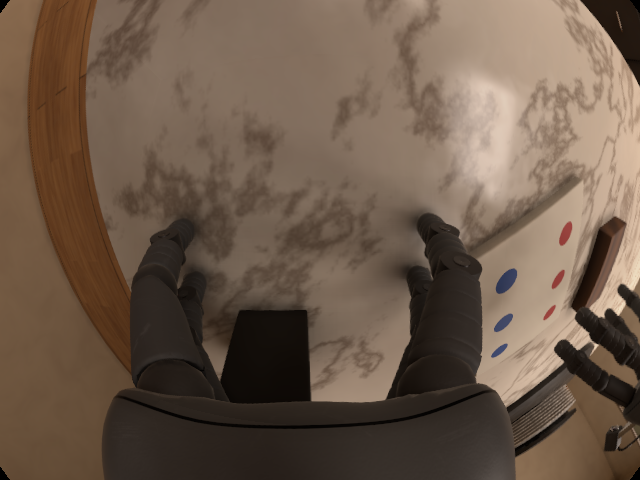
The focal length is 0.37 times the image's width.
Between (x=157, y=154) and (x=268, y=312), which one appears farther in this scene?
(x=268, y=312)

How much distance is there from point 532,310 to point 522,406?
64.1 cm

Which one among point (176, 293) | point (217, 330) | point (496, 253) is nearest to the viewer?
point (176, 293)

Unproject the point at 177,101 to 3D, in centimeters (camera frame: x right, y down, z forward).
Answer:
(-7.7, -7.5, 9.6)

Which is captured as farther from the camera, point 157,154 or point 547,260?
point 547,260

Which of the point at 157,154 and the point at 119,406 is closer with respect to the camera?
the point at 119,406

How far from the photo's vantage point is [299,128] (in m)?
0.11

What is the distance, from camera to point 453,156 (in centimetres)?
11.9

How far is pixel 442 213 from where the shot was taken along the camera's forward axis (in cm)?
13.5

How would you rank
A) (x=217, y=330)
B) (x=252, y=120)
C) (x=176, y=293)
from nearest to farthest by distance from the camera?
1. (x=176, y=293)
2. (x=252, y=120)
3. (x=217, y=330)

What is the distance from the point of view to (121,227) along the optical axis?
0.12 metres

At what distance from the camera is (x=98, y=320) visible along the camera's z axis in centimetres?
138.7

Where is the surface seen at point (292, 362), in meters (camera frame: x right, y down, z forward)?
(-0.015, 0.069, 0.120)

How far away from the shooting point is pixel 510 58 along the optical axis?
86 millimetres

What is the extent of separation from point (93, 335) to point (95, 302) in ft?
1.67

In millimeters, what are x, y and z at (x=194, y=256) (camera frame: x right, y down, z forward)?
(-81, 11, 138)

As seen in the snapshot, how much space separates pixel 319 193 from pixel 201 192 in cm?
6.7

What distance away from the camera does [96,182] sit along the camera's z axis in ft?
0.35

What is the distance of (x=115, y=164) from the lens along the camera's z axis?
0.346 feet

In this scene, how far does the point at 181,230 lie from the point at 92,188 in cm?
153.8

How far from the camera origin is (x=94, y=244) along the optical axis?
3.511 ft

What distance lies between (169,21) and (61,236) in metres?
2.10

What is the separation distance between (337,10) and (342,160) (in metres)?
0.09
